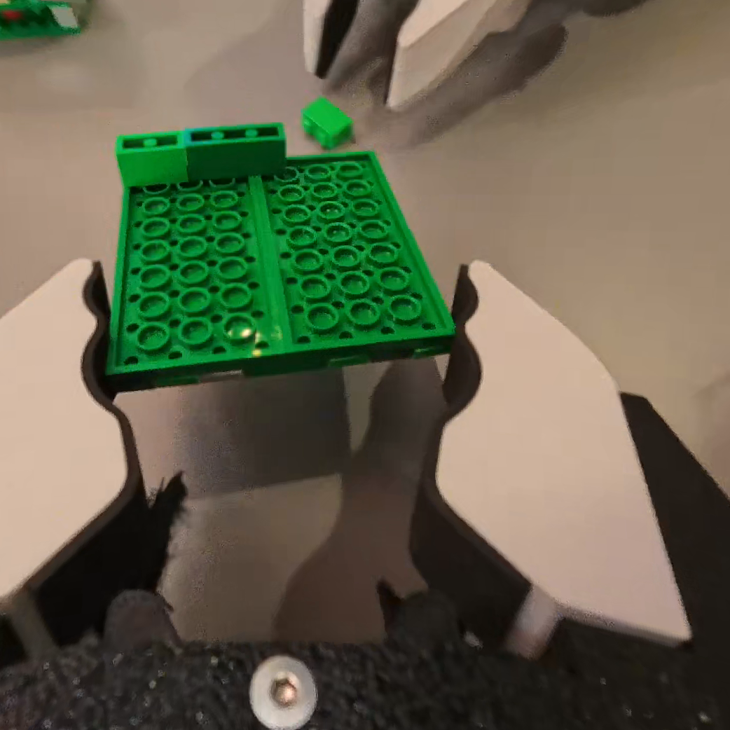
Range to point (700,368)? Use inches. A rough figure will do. 7 in.
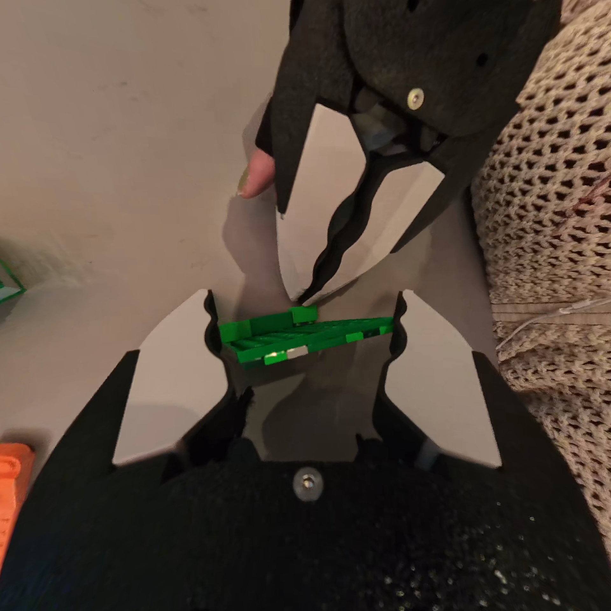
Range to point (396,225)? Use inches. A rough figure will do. 5 in.
